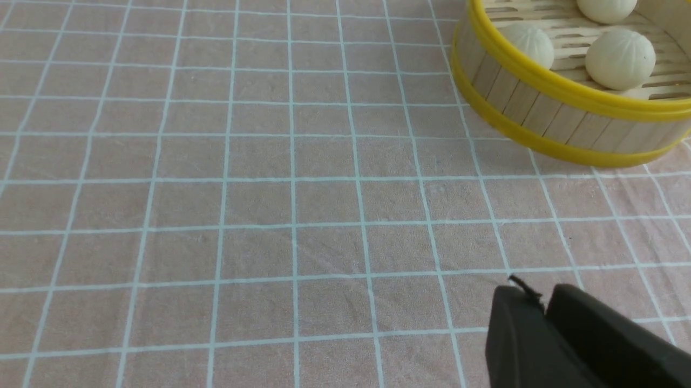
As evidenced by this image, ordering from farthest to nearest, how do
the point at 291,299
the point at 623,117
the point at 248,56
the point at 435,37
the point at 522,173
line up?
the point at 435,37
the point at 248,56
the point at 522,173
the point at 623,117
the point at 291,299

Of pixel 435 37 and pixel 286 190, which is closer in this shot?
pixel 286 190

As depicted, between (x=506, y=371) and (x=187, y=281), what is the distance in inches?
9.68

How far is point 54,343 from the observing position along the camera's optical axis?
0.28 metres

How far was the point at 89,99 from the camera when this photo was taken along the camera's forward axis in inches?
15.04

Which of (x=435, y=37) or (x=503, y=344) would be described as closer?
(x=503, y=344)

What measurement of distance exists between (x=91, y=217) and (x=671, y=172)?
0.44 meters

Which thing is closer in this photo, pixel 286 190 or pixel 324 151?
pixel 286 190

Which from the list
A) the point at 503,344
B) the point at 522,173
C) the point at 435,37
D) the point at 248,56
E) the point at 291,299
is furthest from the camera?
the point at 435,37

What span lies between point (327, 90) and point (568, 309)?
1.115 feet

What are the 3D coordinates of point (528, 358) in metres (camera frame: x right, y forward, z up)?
(0.032, 0.088, -0.029)

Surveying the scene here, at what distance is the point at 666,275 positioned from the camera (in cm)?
34.2

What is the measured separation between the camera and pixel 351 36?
461 millimetres

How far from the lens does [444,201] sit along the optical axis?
1.181 feet

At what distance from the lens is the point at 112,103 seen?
1.253ft

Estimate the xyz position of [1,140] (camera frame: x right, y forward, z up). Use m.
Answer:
(-0.250, 0.352, 0.043)

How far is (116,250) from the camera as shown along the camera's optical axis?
1.025 feet

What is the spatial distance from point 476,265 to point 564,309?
233 mm

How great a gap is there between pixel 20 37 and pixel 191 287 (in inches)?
11.35

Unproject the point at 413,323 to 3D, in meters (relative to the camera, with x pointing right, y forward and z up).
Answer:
(0.041, 0.303, -0.077)

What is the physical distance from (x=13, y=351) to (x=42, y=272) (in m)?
0.05

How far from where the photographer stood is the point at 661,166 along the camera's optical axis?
0.40 metres

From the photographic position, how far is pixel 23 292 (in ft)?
0.95
